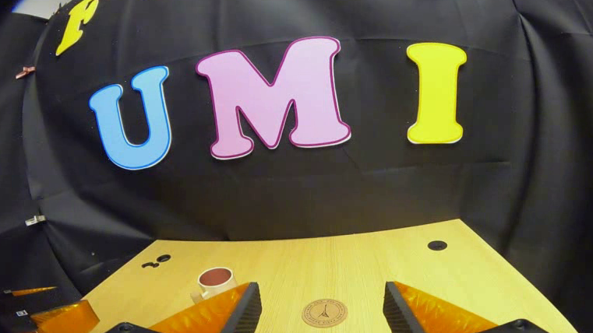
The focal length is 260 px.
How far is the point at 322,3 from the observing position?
49.5cm

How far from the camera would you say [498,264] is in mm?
399

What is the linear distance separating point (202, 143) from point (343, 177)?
38.4cm

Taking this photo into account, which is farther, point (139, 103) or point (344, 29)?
point (139, 103)

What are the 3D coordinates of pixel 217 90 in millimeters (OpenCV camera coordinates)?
(-195, -212, 571)

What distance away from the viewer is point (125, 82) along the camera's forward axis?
555 mm

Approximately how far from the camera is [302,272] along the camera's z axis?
56.7cm

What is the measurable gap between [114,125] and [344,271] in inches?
30.69

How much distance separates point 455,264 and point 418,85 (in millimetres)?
512

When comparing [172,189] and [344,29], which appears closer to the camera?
[344,29]

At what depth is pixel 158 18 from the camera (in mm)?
507

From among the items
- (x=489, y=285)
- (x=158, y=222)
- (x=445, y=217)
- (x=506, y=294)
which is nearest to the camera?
(x=506, y=294)

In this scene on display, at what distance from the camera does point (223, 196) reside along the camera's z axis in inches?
27.10

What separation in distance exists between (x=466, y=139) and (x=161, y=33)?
0.912 metres

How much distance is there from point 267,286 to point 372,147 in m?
0.471

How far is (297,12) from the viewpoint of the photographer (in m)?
0.507

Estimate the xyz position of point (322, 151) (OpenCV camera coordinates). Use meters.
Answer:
(0.066, -0.044, 0.627)

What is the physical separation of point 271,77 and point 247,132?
16.5 cm

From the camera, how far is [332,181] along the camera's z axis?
65.9cm

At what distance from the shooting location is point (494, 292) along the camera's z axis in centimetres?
31.9

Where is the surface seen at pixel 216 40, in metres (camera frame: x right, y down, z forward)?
(-0.205, -0.358, 0.533)

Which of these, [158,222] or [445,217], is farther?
[158,222]

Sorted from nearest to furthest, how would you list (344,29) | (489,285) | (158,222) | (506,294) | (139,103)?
(506,294) → (489,285) → (344,29) → (139,103) → (158,222)
